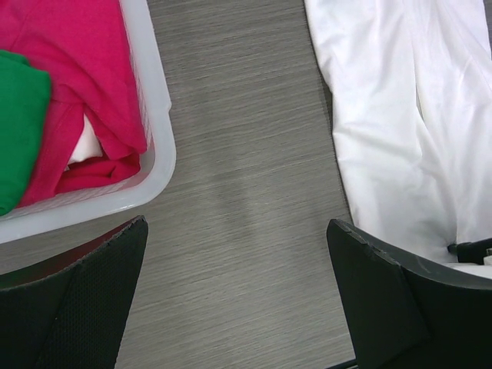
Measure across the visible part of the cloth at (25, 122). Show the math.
Physical size ≈ 9.6 cm
Endpoints: (25, 58), (25, 190)
Apparent size = 190 - 58 = 132 px
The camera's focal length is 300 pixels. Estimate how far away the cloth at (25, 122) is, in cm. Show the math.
Distance = focal length · physical size / apparent size = 300 · 9.6 / 132 = 21.8 cm
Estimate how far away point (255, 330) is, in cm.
31.5
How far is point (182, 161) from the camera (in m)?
0.314
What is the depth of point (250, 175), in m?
0.321
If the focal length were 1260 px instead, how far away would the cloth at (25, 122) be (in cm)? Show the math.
Distance = focal length · physical size / apparent size = 1260 · 9.6 / 132 = 91.6 cm
